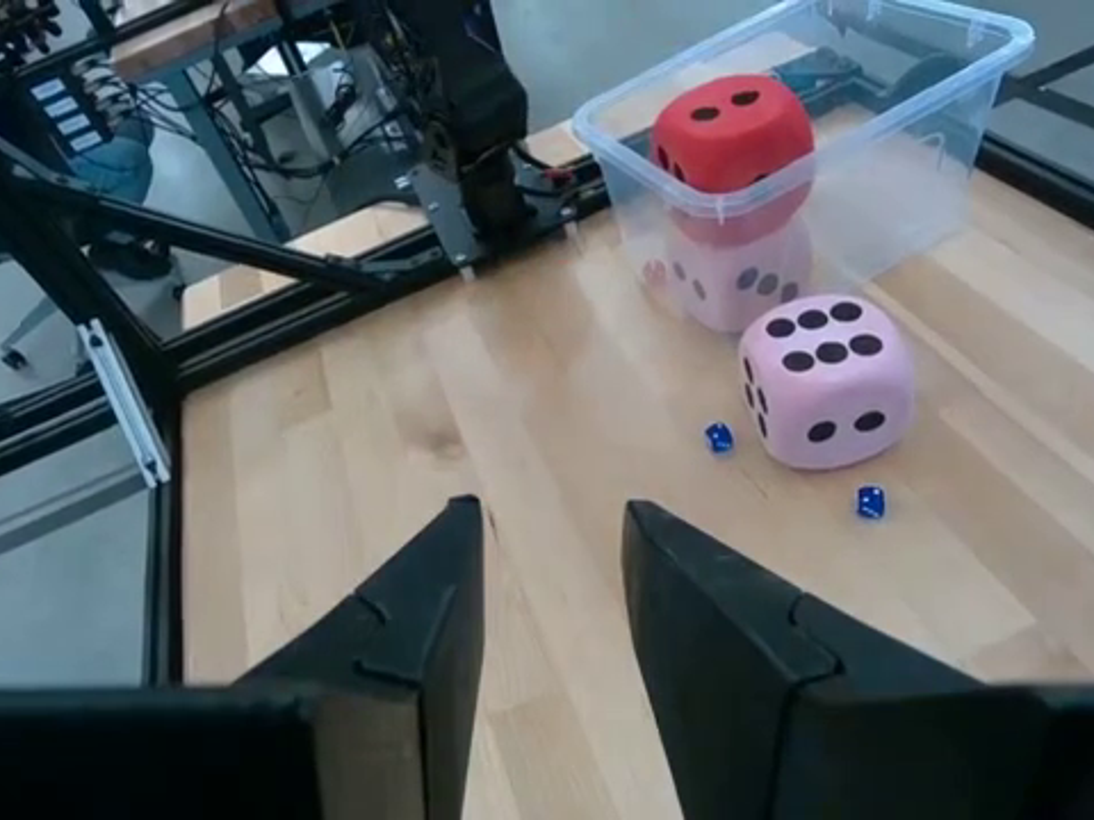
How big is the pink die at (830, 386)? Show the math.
Real size ≈ 10.3 cm
Opposite edges: (801, 299), (855, 461)
Apparent size = sqrt((855 - 801)^2 + (461 - 299)^2) = 171 px
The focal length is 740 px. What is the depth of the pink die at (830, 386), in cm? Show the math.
Distance = focal length * real size / apparent size = 740 * 10.3 / 171 = 44.6 cm
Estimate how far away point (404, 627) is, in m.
0.067
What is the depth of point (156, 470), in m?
0.627
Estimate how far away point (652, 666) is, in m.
0.092
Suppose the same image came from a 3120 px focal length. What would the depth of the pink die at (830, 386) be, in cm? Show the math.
Distance = focal length * real size / apparent size = 3120 * 10.3 / 171 = 187.9 cm
